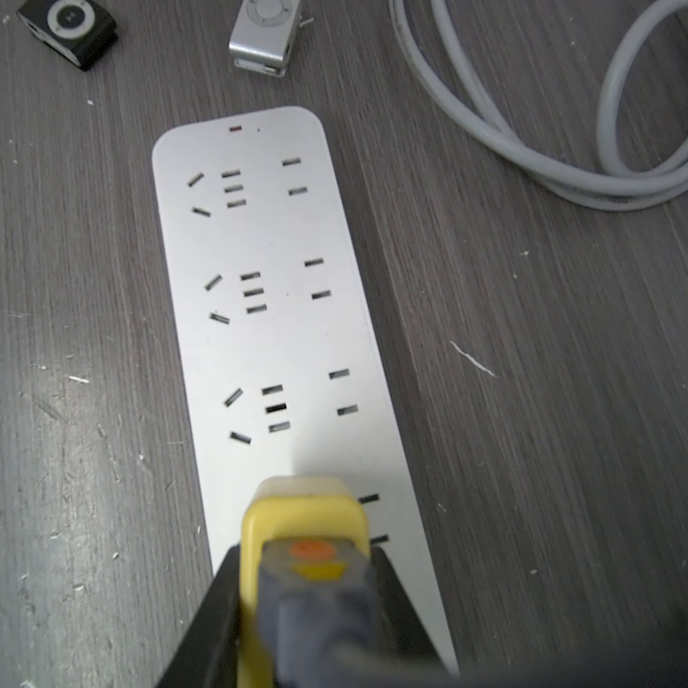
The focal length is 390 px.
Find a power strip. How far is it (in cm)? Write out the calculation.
Location: (289, 402)
Edges: (192, 429), (385, 381)
Size in pixels = √((385 - 192)² + (429 - 381)²) = 199 px
Physical size ≈ 7.1 cm
Depth = focal length · physical size / size in pixels = 390 · 7.1 / 199 = 13.9 cm
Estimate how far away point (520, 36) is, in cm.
20.6
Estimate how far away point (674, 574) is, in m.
0.157
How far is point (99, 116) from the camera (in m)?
0.194
